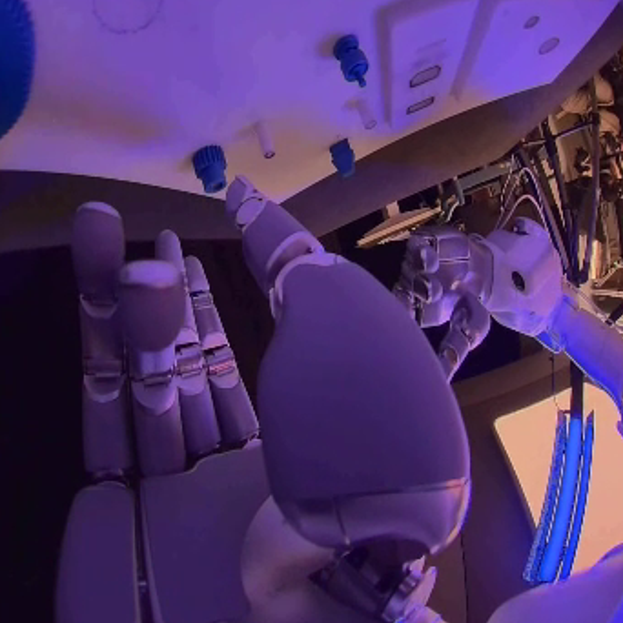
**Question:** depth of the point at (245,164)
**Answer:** 180 millimetres

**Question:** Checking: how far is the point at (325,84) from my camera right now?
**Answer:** 125 millimetres

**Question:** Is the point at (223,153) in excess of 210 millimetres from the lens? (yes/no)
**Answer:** no

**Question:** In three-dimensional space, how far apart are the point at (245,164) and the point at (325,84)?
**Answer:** 85 millimetres

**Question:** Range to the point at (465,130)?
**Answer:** 269 millimetres

